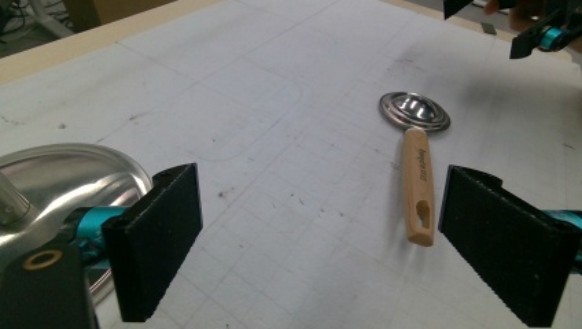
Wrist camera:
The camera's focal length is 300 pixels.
**Question:** What's the distance to the steel ladle-like spoon from the camera position? Give it in millimeters.
**Answer:** 304 mm.

**Question:** Where along the depth axis is the light wooden handle, counting from the camera? Give it in millimeters.
**Answer:** 210 mm.

**Question:** the light wooden handle how wide
Give it in millimeters.
**Answer:** 21 mm.

